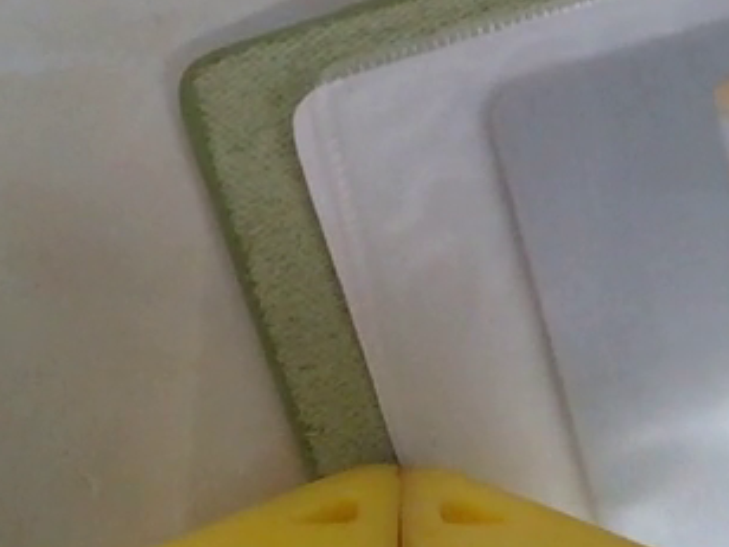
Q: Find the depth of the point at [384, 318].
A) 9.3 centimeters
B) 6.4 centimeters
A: A
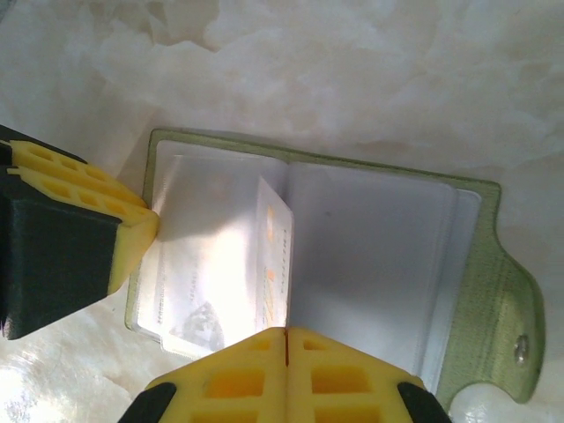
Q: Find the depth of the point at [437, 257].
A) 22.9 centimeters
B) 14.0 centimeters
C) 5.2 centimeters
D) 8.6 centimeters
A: B
